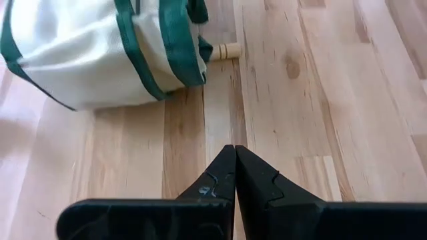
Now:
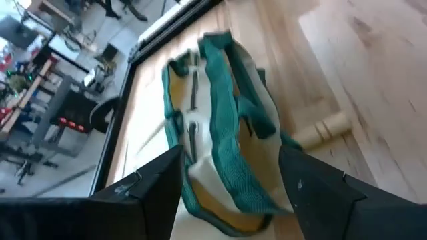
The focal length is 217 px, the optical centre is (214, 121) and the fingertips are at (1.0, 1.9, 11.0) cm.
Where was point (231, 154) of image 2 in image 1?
[178, 17]
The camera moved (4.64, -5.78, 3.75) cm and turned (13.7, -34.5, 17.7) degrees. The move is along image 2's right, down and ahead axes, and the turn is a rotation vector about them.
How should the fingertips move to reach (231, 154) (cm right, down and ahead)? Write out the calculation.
Match in image 1: (178, 17)
Lens distortion: small
With the camera's turn undone = (178, 17) rotated by (-13.7, 34.5, -17.7) degrees = (289, 67)
Disparity in y = 67 - 154 = -87 px
Pixels from centre = 67 - 121 = -54 px
Depth = (focal length * move down - pixels from centre * move ahead) / disparity = (217 * (-5.78) - (-54) * 3.75) / (-87) = (-1254.26 - (-202.5)) / (-87) = -1051.76 / (-87) = 12.1 cm
Right of the camera = (x - centre x) * depth / focal length = (231 - 214) * 12.1 / 217 = 0.9 cm
Down from the camera = (y - centre y) * depth / focal length = (154 - 121) * 12.1 / 217 = 1.8 cm
Offset = (right, down, depth) - fingertips = (0.9, 1.8, 12.1) - (1.0, 1.9, 11.0) = (-0.1, -0.1, 1.1) cm
Would closing now pinch that exact spot? maybe
